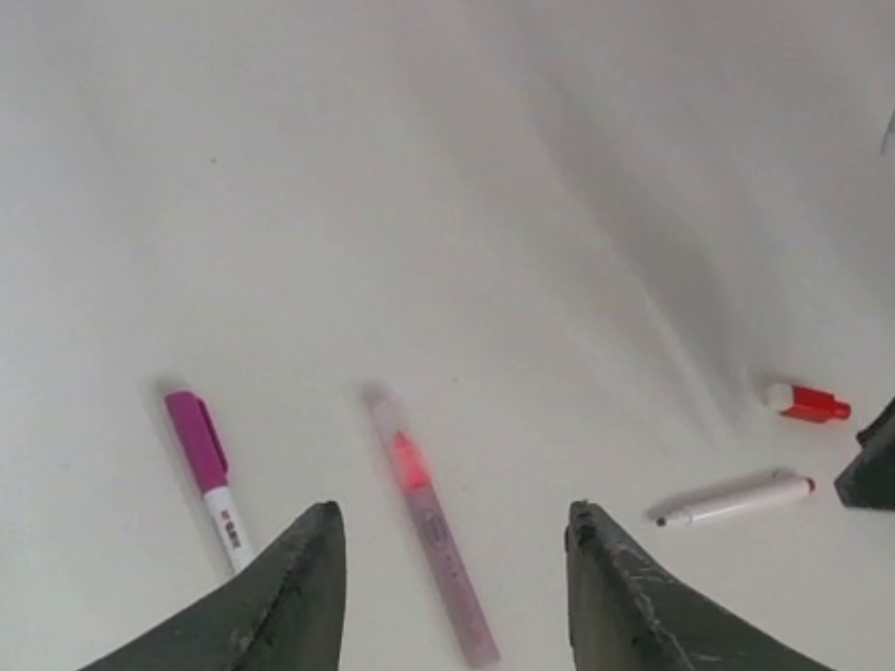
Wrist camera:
The gripper's remaining advance to be level with the purple cap is 137 millimeters.
The gap between the jaw tips and the white pen at (x=772, y=493) is about 310 millimeters.
The off-center distance of the purple cap from the gripper centerline is 104 millimeters left.
